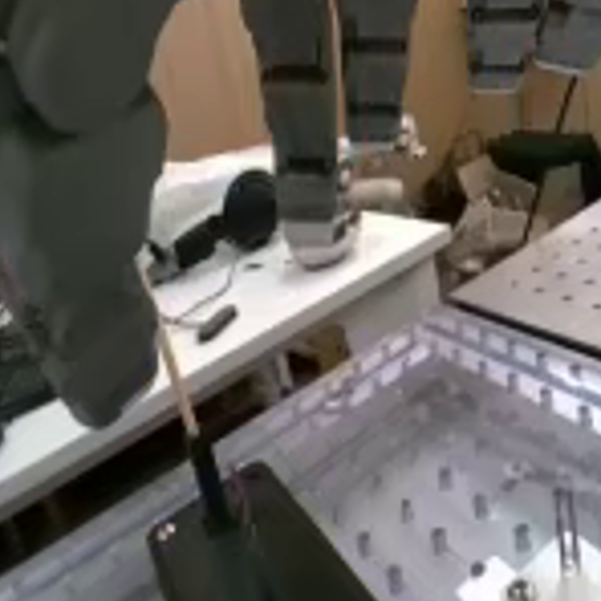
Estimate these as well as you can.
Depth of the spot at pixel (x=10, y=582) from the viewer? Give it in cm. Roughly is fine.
I'd say 32 cm.
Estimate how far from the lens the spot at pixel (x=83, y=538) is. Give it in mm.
Around 331 mm.
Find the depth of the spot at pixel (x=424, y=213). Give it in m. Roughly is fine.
Roughly 3.24 m from the viewpoint.
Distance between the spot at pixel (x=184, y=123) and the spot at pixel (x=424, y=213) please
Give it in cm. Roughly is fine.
~146 cm
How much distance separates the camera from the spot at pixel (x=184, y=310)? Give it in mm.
Around 835 mm.
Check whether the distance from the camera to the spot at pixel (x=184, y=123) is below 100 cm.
no
